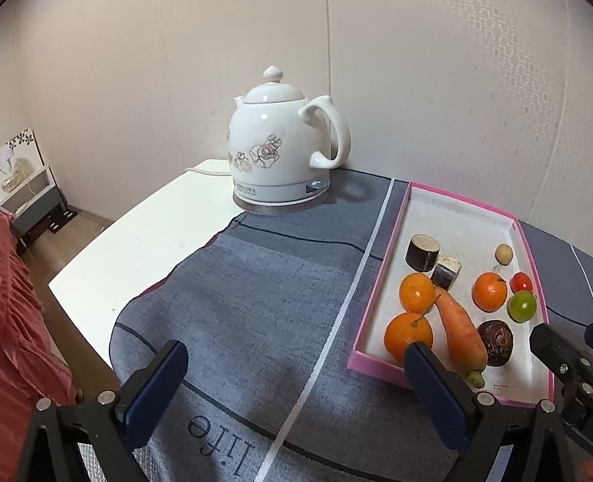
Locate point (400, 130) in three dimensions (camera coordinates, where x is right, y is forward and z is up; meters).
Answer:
(0.168, 0.373, 0.183)

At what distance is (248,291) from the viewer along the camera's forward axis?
24.8 centimetres

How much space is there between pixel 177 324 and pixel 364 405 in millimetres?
167

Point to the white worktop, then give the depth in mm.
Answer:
(150,241), 328 mm

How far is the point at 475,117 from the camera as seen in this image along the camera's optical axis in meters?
0.295

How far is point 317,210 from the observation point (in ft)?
1.172

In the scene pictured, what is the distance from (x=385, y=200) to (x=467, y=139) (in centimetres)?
17.8

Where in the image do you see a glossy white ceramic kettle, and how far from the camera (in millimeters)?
[281,148], 301 millimeters

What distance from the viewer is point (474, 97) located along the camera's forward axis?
0.279m

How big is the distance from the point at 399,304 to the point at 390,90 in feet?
1.064

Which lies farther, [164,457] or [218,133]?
[218,133]

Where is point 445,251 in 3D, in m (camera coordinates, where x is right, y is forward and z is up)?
(0.180, 0.277, -0.010)

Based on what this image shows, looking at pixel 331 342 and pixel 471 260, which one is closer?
pixel 331 342

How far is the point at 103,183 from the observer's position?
939 mm

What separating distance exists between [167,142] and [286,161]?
485 mm

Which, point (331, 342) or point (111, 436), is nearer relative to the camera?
point (111, 436)

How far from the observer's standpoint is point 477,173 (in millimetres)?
344

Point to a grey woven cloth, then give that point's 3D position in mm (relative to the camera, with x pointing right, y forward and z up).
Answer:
(256, 292), at (-39, 246, -50)

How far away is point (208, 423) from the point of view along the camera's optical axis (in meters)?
0.141

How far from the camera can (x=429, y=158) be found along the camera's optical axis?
375mm
